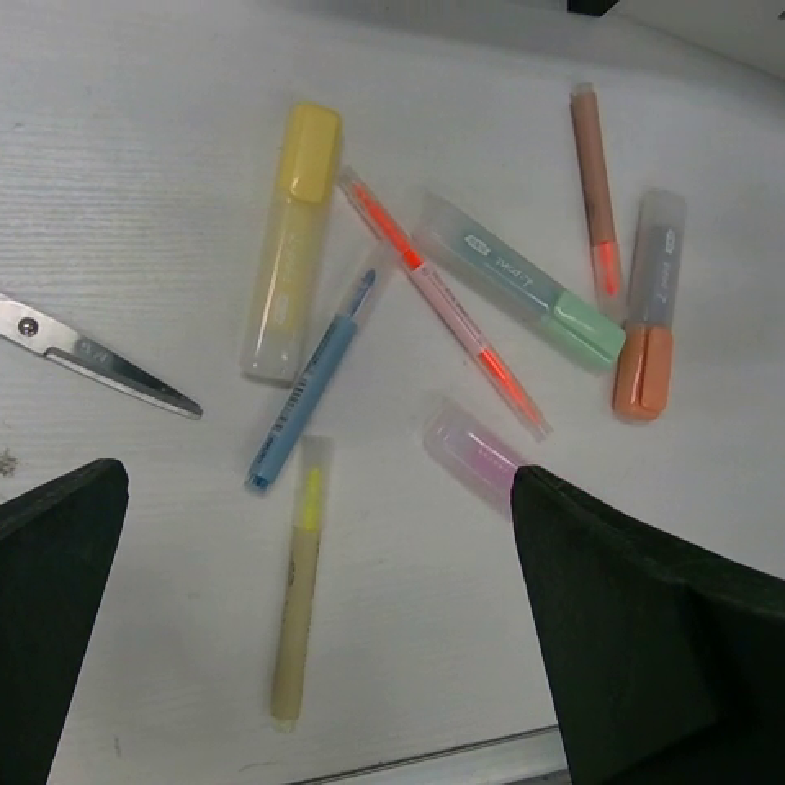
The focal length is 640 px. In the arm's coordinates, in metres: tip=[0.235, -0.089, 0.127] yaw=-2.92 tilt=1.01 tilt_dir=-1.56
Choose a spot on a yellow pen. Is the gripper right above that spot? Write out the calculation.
Yellow pen: at (291, 249)
Going straight down, the gripper lands at: (233, 468)
Offset right in the image ≈ 0.019 m
Offset up in the image ≈ 0.089 m
Image right, in the arm's axes = (cos(yaw), sin(yaw)) = (cos(-2.92), sin(-2.92)) = (-0.976, -0.220)
Image up, in the arm's axes = (-sin(yaw), cos(yaw)) = (0.220, -0.976)
Move = offset right × image right + offset up × image up = 0.019 × (-0.976, -0.220) + 0.089 × (0.220, -0.976) = (0.001, -0.091) m
Target = tip + move = (0.235, -0.089) + (0.001, -0.091) = (0.236, -0.180) m
Distance to move = √(0.001² + (-0.091)²) = 0.091 m
Lined up (within 0.02 m)? 0.091 ≥ 0.02, so no
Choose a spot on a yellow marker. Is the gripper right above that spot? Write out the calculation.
Yellow marker: at (288, 679)
Going straight down, the gripper lands at: (233, 468)
Offset right in the image ≈ 0.023 m
Offset up in the image ≈ -0.084 m
Image right, in the arm's axes = (cos(yaw), sin(yaw)) = (cos(-2.92), sin(-2.92)) = (-0.976, -0.220)
Image up, in the arm's axes = (-sin(yaw), cos(yaw)) = (0.220, -0.976)
Move = offset right × image right + offset up × image up = 0.023 × (-0.976, -0.220) + (-0.084) × (0.220, -0.976) = (-0.041, 0.077) m
Target = tip + move = (0.235, -0.089) + (-0.041, 0.077) = (0.194, -0.012) m
Distance to move = √((-0.041)² + 0.077²) = 0.087 m
Lined up (within 0.02 m)? 0.087 ≥ 0.02, so no
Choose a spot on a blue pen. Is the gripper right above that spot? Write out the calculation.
Blue pen: at (336, 342)
Going straight down, the gripper lands at: (233, 468)
Offset right in the image ≈ 0.040 m
Offset up in the image ≈ 0.053 m
Image right, in the arm's axes = (cos(yaw), sin(yaw)) = (cos(-2.92), sin(-2.92)) = (-0.976, -0.220)
Image up, in the arm's axes = (-sin(yaw), cos(yaw)) = (0.220, -0.976)
Move = offset right × image right + offset up × image up = 0.040 × (-0.976, -0.220) + 0.053 × (0.220, -0.976) = (-0.027, -0.061) m
Target = tip + move = (0.235, -0.089) + (-0.027, -0.061) = (0.208, -0.150) m
Distance to move = √((-0.027)² + (-0.061)²) = 0.067 m
Lined up (within 0.02 m)? 0.067 ≥ 0.02, so no
